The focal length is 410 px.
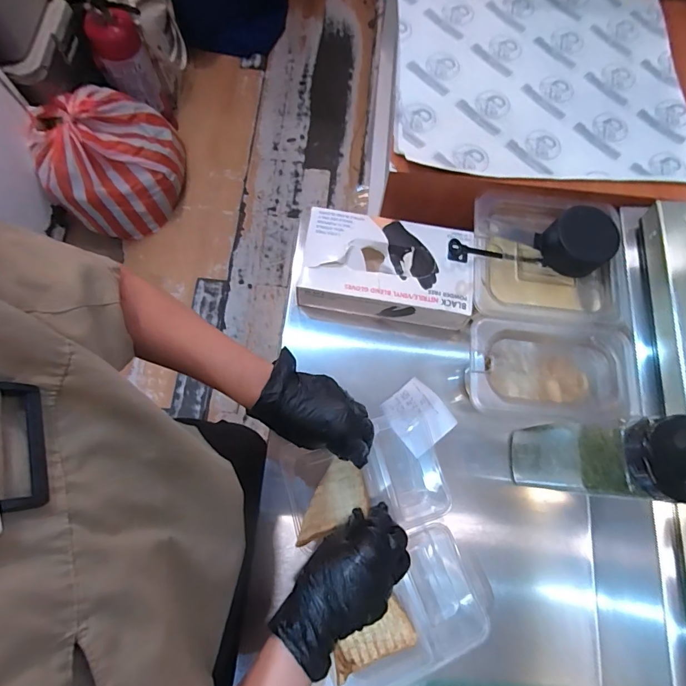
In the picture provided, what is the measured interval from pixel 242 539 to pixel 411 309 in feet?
1.005

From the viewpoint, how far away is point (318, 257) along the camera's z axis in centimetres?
48.7

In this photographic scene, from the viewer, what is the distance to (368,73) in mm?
1800

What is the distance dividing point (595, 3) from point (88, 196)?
52.61 inches

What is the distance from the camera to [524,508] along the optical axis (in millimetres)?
525

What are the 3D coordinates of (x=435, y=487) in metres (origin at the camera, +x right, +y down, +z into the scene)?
(0.110, 0.173, 0.487)

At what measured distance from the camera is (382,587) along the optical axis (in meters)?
0.369

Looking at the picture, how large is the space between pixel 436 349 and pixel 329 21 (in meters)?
1.846

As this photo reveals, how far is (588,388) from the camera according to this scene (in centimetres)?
46.6

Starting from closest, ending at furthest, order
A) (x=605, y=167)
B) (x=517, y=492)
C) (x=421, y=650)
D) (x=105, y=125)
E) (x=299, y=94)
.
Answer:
(x=421, y=650) → (x=605, y=167) → (x=517, y=492) → (x=105, y=125) → (x=299, y=94)

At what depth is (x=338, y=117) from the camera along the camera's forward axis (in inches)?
65.50

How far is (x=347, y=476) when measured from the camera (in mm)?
462

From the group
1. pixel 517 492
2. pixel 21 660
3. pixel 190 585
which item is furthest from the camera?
pixel 517 492

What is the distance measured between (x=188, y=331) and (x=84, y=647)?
0.228 meters

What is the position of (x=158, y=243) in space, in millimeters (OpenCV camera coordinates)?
(-657, -354, 1451)

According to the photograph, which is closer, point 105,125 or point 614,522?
point 614,522

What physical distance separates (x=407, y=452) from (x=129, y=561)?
13.49 inches

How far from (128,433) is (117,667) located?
0.114 meters

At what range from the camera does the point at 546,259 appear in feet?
1.543

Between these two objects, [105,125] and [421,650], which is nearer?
[421,650]

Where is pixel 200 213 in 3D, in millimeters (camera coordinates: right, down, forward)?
(-525, -478, 1510)

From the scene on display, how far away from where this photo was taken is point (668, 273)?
41.7 cm

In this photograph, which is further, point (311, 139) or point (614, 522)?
point (311, 139)
